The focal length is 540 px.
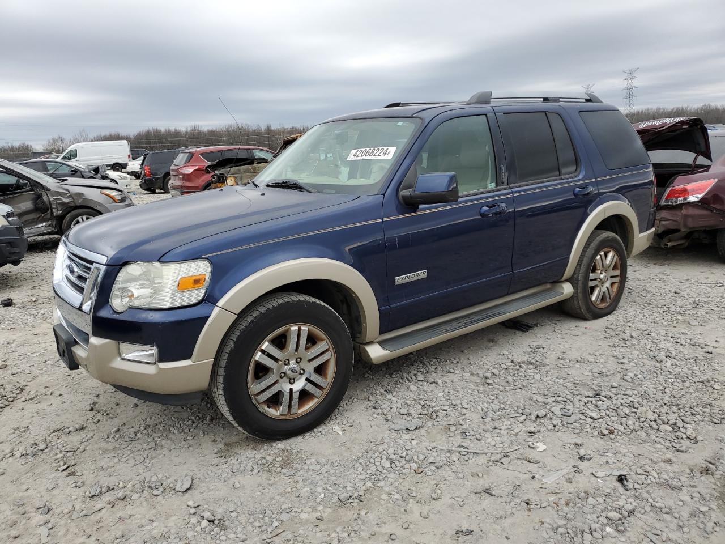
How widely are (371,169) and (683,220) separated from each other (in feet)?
15.3

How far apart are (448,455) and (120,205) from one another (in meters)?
8.26

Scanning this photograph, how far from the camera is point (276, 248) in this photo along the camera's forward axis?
2908mm

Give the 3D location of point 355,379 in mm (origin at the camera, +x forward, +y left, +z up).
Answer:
(3852, 46, -761)

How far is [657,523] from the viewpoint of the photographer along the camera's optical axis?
2.34m

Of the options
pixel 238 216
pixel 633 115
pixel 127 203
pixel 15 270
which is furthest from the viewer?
pixel 633 115

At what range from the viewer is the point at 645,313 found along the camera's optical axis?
495 centimetres

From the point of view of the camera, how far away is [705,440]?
9.64 feet

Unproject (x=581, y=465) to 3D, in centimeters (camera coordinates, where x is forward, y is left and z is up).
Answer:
(277, -112, -99)

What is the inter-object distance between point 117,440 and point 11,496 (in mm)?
590

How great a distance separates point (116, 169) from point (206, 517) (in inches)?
1293

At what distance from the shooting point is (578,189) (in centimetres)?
437

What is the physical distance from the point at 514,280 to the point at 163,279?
8.33ft

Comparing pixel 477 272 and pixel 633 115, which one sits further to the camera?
pixel 633 115

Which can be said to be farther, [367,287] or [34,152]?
[34,152]

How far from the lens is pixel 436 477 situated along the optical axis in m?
2.73

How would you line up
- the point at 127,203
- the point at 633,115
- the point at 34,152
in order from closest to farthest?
the point at 127,203 < the point at 633,115 < the point at 34,152

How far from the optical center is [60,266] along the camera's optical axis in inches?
133

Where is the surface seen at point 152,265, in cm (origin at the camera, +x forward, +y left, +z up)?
(269, 104, 3)

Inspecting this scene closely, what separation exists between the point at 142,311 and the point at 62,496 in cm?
101

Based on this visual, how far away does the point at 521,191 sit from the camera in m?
3.97

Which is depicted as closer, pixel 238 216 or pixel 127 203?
pixel 238 216

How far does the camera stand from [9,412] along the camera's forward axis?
3570 millimetres
